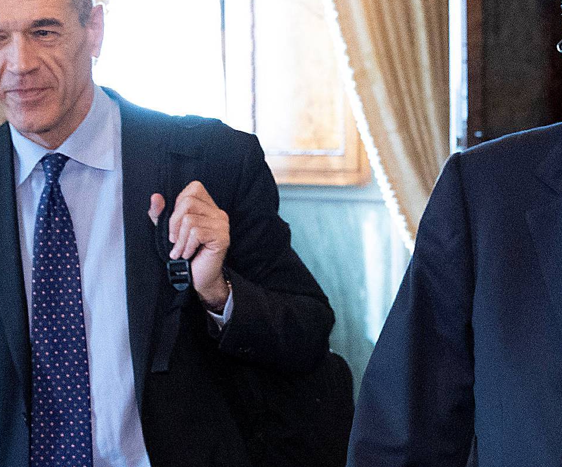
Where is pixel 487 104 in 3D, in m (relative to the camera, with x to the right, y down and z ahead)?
(0.63, -0.39, 3.90)

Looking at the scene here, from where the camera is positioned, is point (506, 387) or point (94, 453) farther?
point (94, 453)

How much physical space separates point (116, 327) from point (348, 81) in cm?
340

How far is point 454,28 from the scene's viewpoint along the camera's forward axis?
12.7 ft

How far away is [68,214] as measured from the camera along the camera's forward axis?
199cm

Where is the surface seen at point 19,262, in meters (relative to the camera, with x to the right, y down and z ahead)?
(-0.38, 0.04, 1.94)

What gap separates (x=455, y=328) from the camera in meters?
1.35

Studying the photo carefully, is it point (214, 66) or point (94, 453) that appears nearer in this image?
point (94, 453)

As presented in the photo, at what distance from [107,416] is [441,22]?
12.3ft

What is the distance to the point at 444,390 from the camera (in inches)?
53.3

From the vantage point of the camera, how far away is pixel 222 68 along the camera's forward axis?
5.62 meters

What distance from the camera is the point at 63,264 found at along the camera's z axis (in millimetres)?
1956

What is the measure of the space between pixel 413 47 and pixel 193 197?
140 inches

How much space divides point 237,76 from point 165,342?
3.99 metres

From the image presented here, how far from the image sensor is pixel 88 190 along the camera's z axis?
79.9 inches

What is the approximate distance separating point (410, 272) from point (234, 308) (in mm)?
572

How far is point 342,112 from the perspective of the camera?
5798mm

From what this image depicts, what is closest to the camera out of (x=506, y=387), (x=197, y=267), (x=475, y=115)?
(x=506, y=387)

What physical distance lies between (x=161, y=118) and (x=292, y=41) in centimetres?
387

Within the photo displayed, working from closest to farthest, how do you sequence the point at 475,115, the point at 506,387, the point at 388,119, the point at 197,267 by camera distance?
the point at 506,387, the point at 197,267, the point at 475,115, the point at 388,119

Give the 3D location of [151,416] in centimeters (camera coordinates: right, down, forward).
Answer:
(-19, 27, 188)

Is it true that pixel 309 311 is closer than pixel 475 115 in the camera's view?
Yes

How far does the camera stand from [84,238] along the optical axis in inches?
78.8
